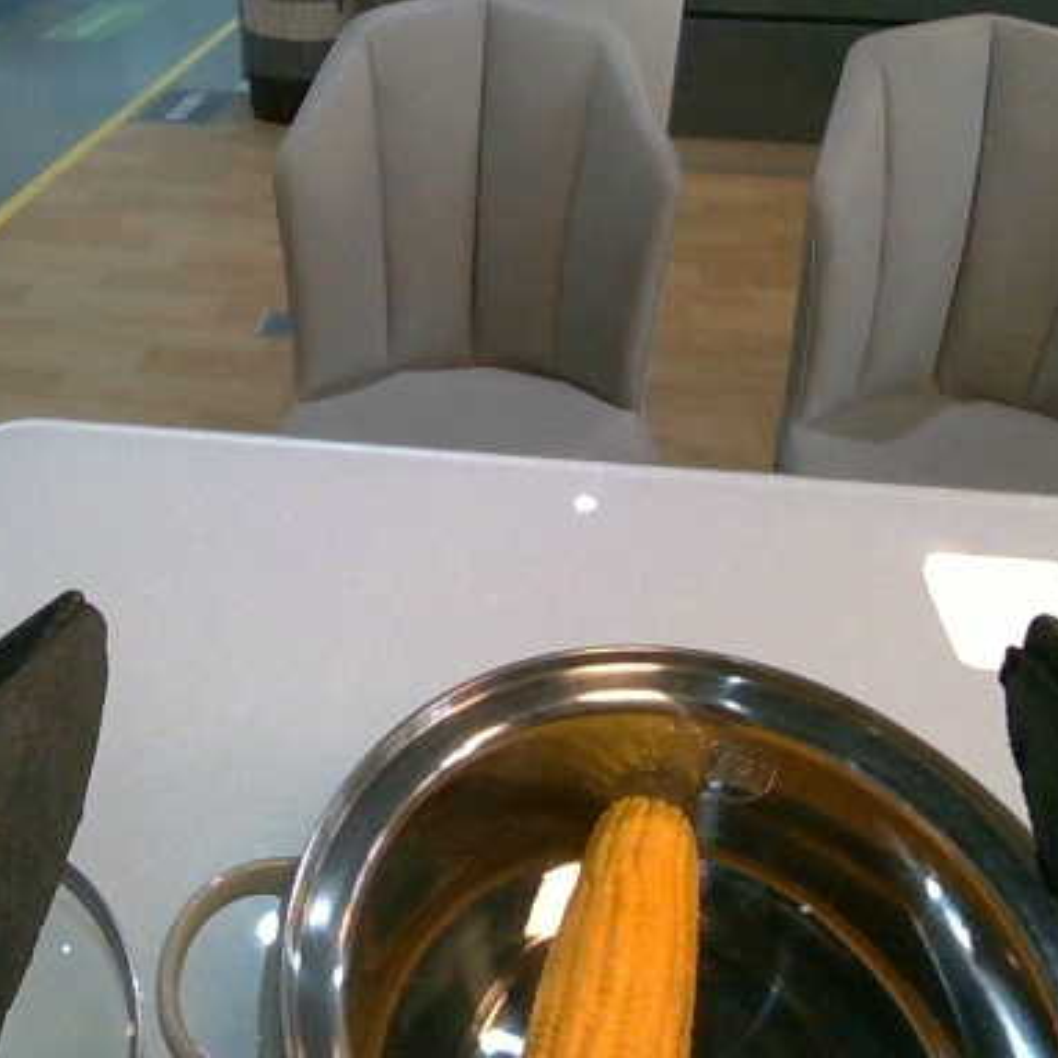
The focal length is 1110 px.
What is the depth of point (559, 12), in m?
1.285
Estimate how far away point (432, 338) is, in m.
1.484
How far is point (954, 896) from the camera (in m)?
0.361
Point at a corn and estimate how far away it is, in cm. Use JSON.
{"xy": [620, 935], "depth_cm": 33.2}
